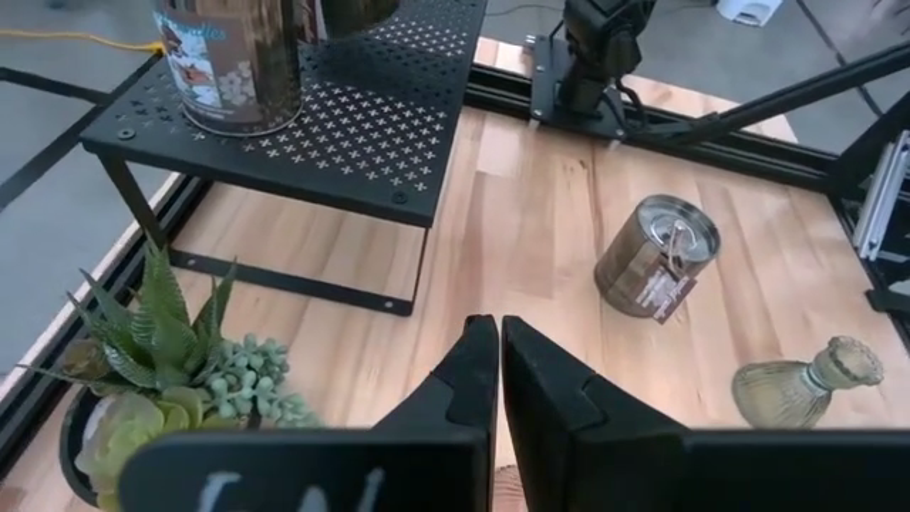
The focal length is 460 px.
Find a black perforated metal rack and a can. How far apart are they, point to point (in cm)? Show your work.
Black perforated metal rack: at (356, 158), depth ~ 30.3 cm
Can: at (664, 246), depth ~ 36.9 cm
Difference across the image ~ 24.0 cm
Depth difference = 36.9 - 30.3 = 6.6 cm
Straight-line distance = sqrt(difference across the image**2 + depth difference**2) = sqrt(24.0**2 + 6.6**2) = 24.9 cm
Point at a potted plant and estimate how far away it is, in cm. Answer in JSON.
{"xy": [152, 350], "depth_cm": 23.6}
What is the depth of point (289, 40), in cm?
27.9
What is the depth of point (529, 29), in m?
2.62
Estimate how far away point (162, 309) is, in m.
0.24
